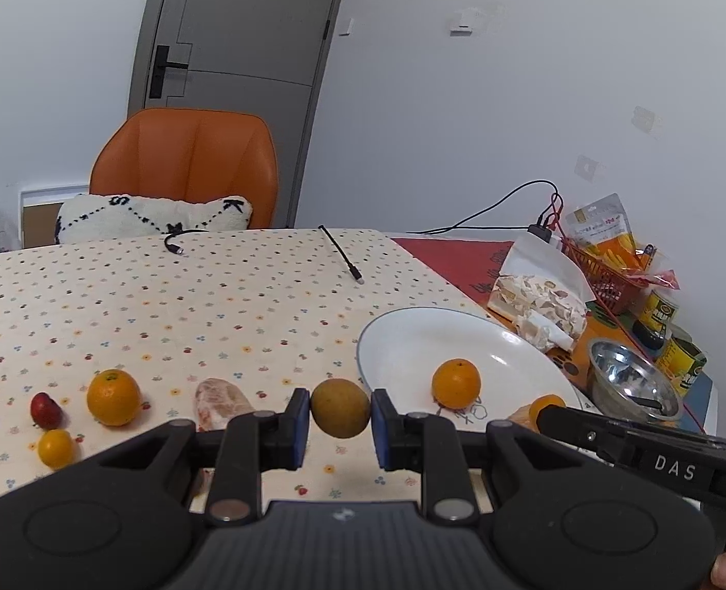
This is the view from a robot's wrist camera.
> Report the depth value at the point at (211, 18).
47.9 inches
> Give me the range from the camera to the point at (650, 303).
24.3 inches
> Can you estimate how far the point at (362, 73) is from the point at (402, 449)?
64.5 inches
> depth of the point at (402, 449)
4.0 inches
> Estimate the distance from the camera to the point at (332, 125).
64.1 inches
